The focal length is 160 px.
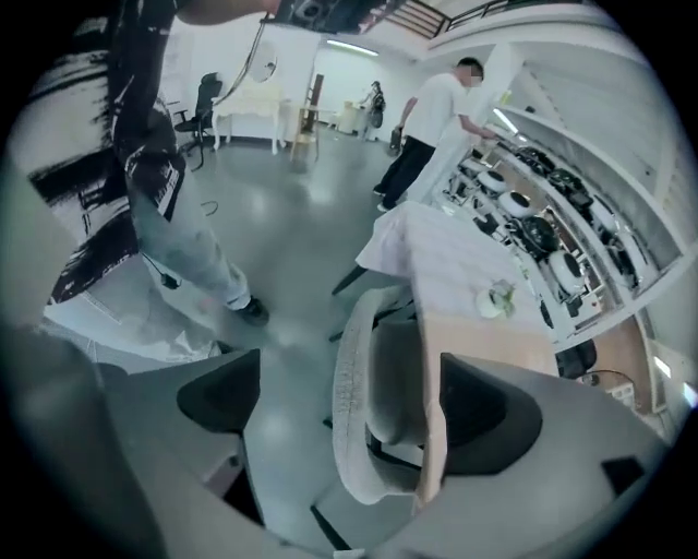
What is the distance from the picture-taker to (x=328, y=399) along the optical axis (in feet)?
2.42

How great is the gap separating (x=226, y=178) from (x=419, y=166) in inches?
77.96

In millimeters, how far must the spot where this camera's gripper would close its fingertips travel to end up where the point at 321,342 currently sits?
862

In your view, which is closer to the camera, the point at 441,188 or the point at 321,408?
the point at 321,408

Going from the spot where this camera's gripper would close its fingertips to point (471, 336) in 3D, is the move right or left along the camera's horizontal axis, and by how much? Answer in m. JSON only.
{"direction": "right", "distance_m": 0.249}

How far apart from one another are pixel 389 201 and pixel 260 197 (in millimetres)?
1308

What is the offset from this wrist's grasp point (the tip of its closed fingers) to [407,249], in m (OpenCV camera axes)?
(0.146, -0.114, 0.276)

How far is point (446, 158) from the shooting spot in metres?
1.52

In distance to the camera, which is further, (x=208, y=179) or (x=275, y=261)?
(x=208, y=179)

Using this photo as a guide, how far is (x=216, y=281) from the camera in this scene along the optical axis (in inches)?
18.50

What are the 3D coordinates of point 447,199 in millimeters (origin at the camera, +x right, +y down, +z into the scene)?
(1183, -910, 1719)

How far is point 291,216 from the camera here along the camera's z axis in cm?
133.1

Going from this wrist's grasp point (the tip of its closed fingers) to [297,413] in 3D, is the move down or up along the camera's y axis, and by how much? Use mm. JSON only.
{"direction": "down", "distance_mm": 639}

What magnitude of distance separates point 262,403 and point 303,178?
206.2 centimetres

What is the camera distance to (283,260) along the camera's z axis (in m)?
1.09

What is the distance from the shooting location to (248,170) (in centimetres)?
152.3

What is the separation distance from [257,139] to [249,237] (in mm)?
2149

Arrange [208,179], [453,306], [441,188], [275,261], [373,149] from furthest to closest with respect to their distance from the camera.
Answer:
1. [373,149]
2. [441,188]
3. [208,179]
4. [275,261]
5. [453,306]

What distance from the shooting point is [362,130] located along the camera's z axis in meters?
3.62

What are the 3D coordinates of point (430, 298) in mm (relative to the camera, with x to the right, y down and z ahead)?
(154, 46, 296)

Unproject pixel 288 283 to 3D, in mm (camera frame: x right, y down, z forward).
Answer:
(-391, 55, 1014)

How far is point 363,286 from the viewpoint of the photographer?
3.860 ft

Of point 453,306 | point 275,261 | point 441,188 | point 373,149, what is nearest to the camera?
point 453,306

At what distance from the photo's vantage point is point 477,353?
0.25 m

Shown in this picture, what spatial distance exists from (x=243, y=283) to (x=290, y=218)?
33.26 inches

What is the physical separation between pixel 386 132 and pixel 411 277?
552.9 cm

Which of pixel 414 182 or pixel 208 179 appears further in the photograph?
pixel 414 182
